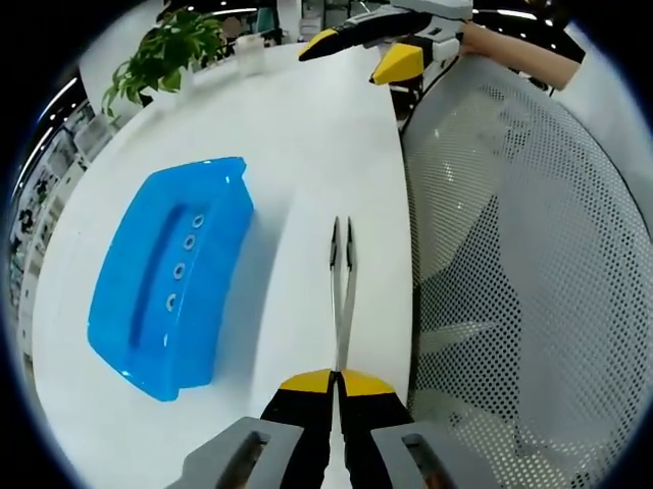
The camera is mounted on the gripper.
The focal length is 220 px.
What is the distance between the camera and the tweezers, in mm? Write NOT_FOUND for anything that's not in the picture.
151 millimeters

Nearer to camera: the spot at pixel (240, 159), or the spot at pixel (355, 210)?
the spot at pixel (240, 159)

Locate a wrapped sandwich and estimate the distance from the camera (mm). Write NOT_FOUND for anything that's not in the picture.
NOT_FOUND

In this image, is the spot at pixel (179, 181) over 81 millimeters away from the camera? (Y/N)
Y

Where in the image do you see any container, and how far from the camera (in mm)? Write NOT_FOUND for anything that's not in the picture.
(232, 218), 142 millimeters

